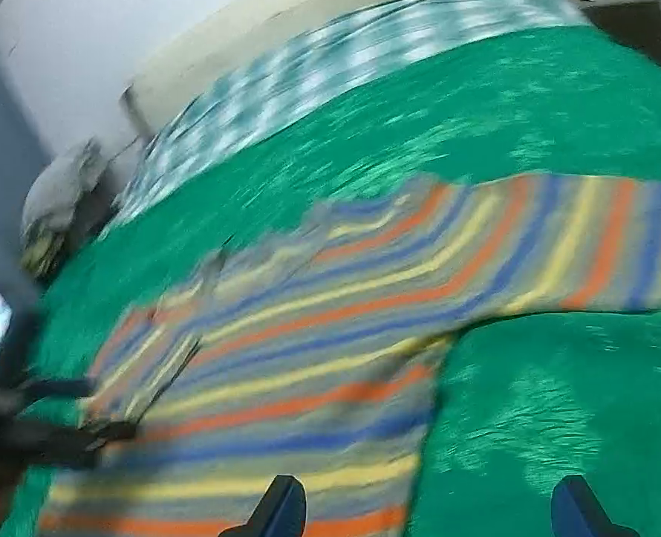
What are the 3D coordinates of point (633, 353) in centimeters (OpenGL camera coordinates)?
(13.5, -3.4, -17.2)

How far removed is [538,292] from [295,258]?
0.781ft

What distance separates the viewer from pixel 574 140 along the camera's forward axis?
1.153 feet

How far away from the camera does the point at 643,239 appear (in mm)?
224

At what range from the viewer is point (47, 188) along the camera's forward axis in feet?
6.890

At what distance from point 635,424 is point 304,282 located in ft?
0.912

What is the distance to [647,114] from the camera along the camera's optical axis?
33.5cm

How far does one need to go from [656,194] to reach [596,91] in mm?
242

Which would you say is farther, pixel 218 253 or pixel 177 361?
pixel 218 253

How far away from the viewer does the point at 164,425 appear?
0.334m

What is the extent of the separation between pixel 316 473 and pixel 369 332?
9.7 cm

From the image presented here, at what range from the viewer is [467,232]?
32.0 centimetres

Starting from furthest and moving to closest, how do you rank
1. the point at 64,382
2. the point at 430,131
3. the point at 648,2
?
1. the point at 648,2
2. the point at 430,131
3. the point at 64,382

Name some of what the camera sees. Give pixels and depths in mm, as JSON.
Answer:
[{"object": "sweater", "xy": [301, 376], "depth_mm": 287}, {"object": "checked blanket", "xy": [361, 56], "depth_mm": 1330}]

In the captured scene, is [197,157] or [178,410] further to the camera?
[197,157]

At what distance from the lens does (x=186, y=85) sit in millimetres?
1856

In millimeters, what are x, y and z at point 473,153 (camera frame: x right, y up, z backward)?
(131, 115, -420)

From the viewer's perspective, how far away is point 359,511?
0.617ft
